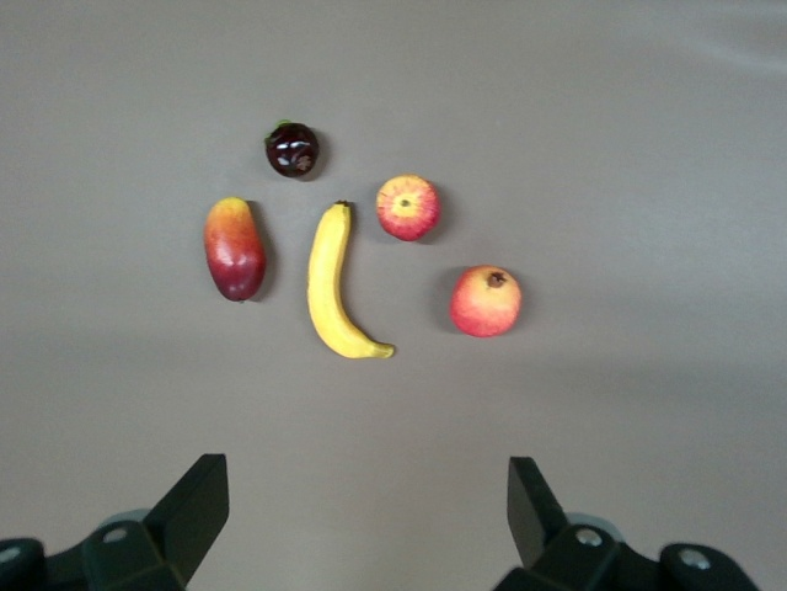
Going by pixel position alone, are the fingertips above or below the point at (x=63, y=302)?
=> below
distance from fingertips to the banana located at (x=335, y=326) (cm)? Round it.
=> roughly 40 centimetres
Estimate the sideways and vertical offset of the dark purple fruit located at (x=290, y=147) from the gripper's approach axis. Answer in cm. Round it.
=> left 11 centimetres / up 20 centimetres
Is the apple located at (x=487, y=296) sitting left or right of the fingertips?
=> right
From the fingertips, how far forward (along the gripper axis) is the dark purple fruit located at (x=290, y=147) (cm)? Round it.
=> roughly 38 centimetres
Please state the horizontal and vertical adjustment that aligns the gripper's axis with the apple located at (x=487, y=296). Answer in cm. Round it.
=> right 10 centimetres / up 4 centimetres
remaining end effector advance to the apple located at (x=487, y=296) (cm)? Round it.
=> roughly 33 centimetres
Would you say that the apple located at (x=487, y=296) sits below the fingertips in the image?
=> no
